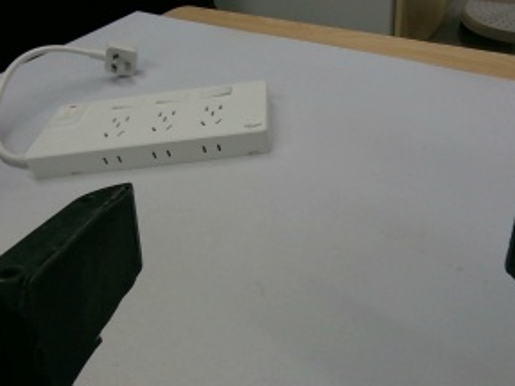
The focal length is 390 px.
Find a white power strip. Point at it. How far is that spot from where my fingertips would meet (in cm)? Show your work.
Where the fingertips would meet: pixel (317, 193), depth: about 11.2 cm
White power strip: pixel (196, 124), depth: about 33.9 cm
Forward = object depth - fingertip depth = 33.9 - 11.2 = 22.7 cm
Right of the fingertips: about -8.7 cm
Down from the fingertips: about -4.6 cm
Total distance = sqrt(forward^2 + right^2 + down^2) = sqrt(22.7^2 + (-8.7)^2 + (-4.6)^2) = 24.7 cm
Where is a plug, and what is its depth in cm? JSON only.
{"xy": [119, 54], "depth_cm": 46.3}
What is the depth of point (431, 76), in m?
0.398
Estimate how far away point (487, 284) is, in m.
0.220
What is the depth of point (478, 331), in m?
0.202
